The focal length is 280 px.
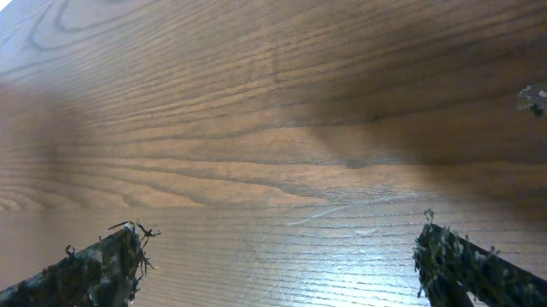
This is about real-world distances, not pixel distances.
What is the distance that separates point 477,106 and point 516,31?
0.126 ft

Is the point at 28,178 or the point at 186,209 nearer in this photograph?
the point at 186,209

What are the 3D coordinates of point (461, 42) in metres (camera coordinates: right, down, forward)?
(0.097, -0.058, 0.143)

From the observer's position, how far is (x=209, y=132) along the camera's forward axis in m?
0.22

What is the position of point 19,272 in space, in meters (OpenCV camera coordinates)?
(-0.348, 0.163, 0.376)

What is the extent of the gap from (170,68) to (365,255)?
0.726ft

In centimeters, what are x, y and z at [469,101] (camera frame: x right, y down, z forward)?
(9.9, -2.6, 14.0)

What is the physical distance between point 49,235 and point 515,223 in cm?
45.4

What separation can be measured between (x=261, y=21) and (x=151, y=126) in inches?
5.49

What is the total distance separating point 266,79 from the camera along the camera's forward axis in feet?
0.66

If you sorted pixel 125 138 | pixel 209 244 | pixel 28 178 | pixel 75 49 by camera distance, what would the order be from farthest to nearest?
pixel 28 178 → pixel 75 49 → pixel 125 138 → pixel 209 244

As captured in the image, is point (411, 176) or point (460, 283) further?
point (411, 176)

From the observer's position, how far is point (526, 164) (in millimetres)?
128

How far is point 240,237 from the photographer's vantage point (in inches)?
7.96

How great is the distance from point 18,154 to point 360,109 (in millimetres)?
494

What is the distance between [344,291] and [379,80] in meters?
0.12

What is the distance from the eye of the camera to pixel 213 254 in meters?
0.21

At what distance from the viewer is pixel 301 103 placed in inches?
7.31

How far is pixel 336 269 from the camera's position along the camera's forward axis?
0.17 m

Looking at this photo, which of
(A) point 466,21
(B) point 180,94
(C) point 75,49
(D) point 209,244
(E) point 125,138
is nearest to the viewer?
(A) point 466,21

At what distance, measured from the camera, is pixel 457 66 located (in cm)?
14.3

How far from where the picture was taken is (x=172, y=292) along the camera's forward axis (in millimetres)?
232

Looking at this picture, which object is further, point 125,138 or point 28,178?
point 28,178
